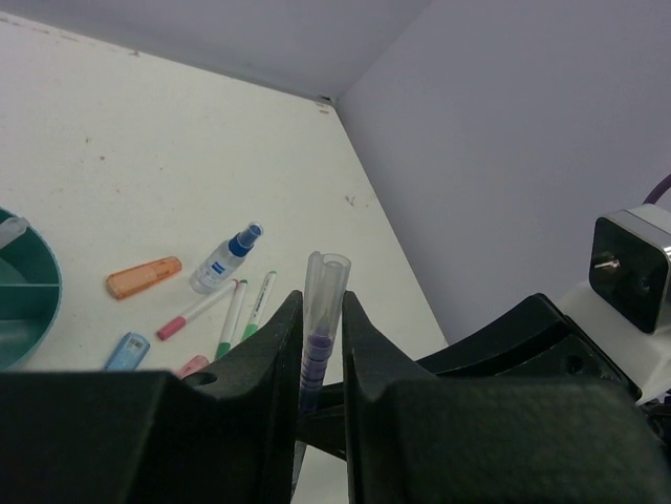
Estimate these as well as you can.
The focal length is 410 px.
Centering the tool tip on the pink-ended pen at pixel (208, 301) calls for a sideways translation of 150 millimetres to the left.
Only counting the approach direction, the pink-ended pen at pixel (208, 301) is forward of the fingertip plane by 203 millimetres.
